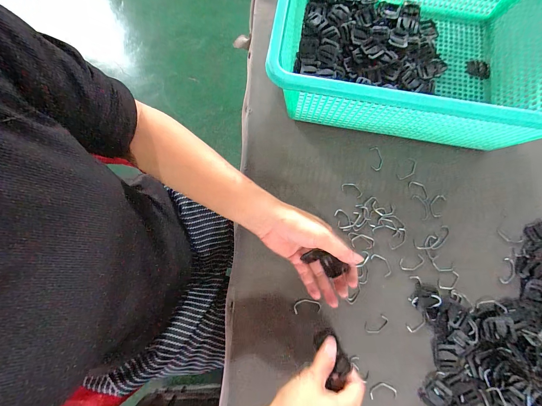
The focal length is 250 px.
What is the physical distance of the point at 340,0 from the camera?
407 mm

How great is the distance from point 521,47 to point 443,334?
0.437 meters

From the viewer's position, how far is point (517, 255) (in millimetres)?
353

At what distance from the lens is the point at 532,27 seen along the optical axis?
0.368 metres

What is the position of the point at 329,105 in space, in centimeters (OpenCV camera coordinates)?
(7.6, -12.5, 31.8)

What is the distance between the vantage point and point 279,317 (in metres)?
0.342

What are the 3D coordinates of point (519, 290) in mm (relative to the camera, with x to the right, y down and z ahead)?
(343, 121, 342)

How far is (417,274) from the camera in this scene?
347 millimetres

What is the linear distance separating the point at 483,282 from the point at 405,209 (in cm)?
14.4

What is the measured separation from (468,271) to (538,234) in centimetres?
11.4

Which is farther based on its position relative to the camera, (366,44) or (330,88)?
(366,44)

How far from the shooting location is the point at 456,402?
0.312 meters

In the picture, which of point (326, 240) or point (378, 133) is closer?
point (326, 240)

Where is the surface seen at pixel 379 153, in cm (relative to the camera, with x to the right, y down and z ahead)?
(16.6, -7.6, 38.3)

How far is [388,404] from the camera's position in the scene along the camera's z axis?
318 mm

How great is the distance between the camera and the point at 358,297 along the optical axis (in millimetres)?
342

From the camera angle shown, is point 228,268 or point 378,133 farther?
point 228,268

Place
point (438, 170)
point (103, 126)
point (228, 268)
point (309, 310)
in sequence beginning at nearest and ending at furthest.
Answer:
point (103, 126)
point (309, 310)
point (438, 170)
point (228, 268)

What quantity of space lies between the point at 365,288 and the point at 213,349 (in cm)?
28.7

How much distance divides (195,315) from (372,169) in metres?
0.387

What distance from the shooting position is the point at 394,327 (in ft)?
1.097

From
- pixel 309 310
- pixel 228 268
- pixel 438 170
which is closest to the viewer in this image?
pixel 309 310

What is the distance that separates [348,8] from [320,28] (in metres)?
0.061
